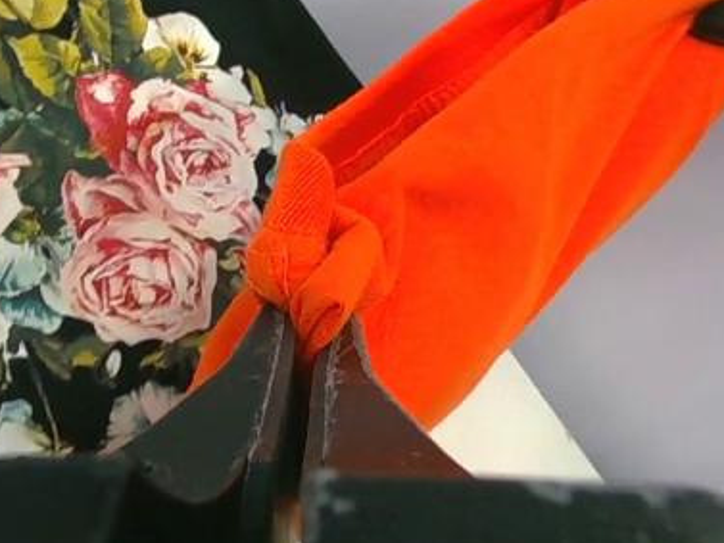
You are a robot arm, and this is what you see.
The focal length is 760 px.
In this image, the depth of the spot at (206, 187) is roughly 12.6 in.
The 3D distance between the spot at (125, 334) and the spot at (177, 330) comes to 0.8 in.
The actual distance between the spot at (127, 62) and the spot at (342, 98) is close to 4.7 in.
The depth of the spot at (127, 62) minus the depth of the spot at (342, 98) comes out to -3.1 in.
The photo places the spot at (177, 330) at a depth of 11.2 in.
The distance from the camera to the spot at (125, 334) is 10.7 in.
